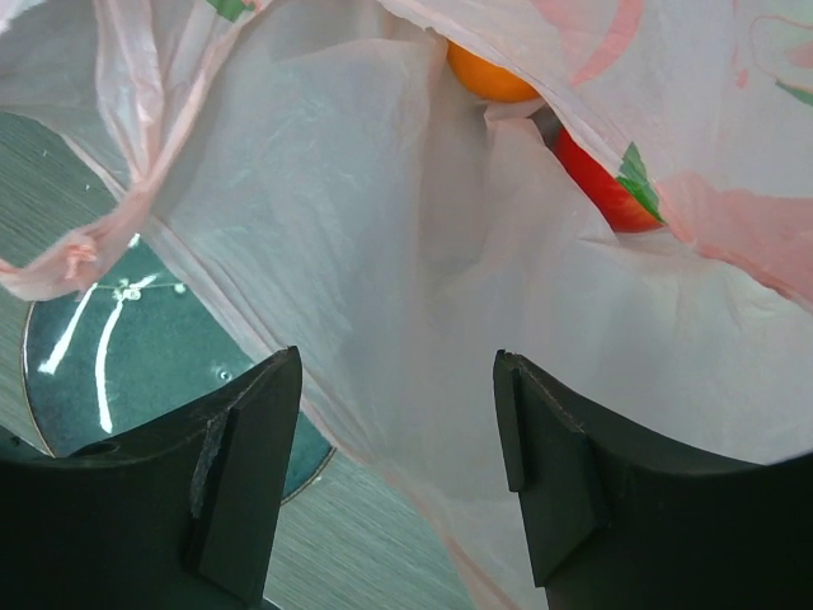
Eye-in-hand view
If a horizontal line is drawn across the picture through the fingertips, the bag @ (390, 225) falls above it.
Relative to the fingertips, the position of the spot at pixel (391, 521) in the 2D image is lower.
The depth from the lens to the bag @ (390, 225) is 0.19 m.
